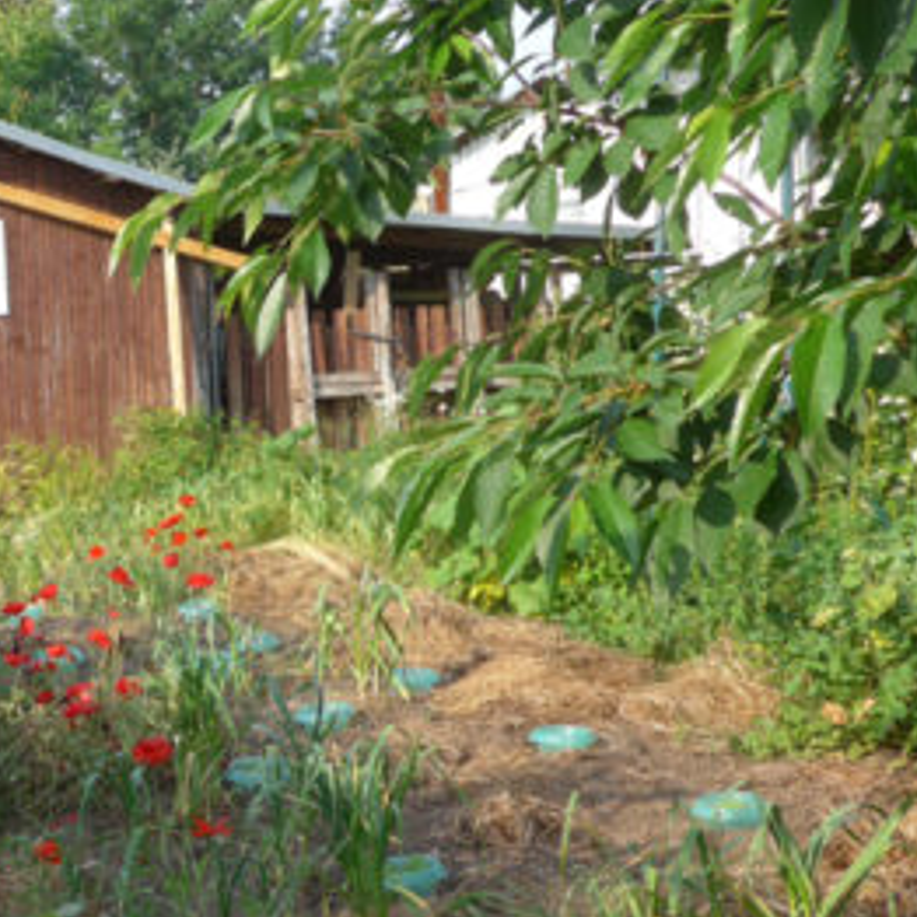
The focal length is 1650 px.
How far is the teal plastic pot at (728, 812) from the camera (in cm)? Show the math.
Endpoints: (687, 809), (768, 809)
Physical size ~ 22.6 cm
Size in the image = 768 - 687 = 81 px
Depth = focal length * physical size / size in the image = 1650 * 22.6 / 81 = 460.4 cm
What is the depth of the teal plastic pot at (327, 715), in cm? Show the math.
Endpoints: (292, 720), (356, 711)
Physical size ~ 22.3 cm
Size in the image = sqrt((356 - 292)**2 + (720 - 711)**2) = 65 px
Depth = focal length * physical size / size in the image = 1650 * 22.3 / 65 = 566.1 cm
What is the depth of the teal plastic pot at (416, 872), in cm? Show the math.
Endpoints: (385, 875), (448, 875)
Physical size ~ 16.5 cm
Size in the image = 448 - 385 = 63 px
Depth = focal length * physical size / size in the image = 1650 * 16.5 / 63 = 432.1 cm
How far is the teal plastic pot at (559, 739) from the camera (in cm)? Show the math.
Endpoints: (527, 739), (599, 739)
Physical size ~ 24.3 cm
Size in the image = 599 - 527 = 72 px
Depth = focal length * physical size / size in the image = 1650 * 24.3 / 72 = 556.9 cm
